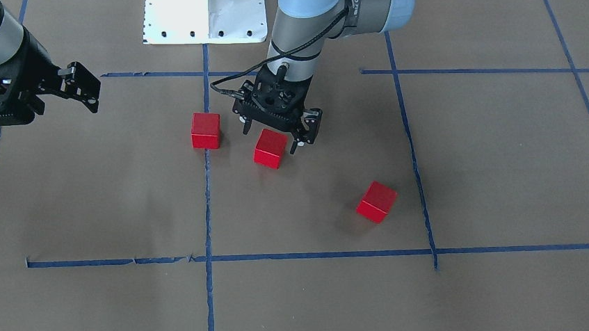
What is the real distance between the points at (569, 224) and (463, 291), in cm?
25.5
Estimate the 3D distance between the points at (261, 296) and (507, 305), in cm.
42.1
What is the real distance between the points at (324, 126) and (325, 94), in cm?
7.8
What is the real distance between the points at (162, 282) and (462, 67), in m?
0.773
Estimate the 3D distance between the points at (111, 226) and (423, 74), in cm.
71.2
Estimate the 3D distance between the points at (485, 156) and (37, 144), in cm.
86.8
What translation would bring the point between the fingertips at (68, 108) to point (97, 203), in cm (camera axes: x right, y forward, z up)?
1.0, 11.9, -14.9
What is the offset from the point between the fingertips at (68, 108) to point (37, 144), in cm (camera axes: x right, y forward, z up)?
-11.7, 16.0, -3.8
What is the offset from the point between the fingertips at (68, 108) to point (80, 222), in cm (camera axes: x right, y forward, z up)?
-1.3, 9.5, -18.3
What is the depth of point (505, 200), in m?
0.909
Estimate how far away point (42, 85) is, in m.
0.658
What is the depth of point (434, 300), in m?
0.821
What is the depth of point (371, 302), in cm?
81.4
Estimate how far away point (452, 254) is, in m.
0.857
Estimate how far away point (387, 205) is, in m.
0.837
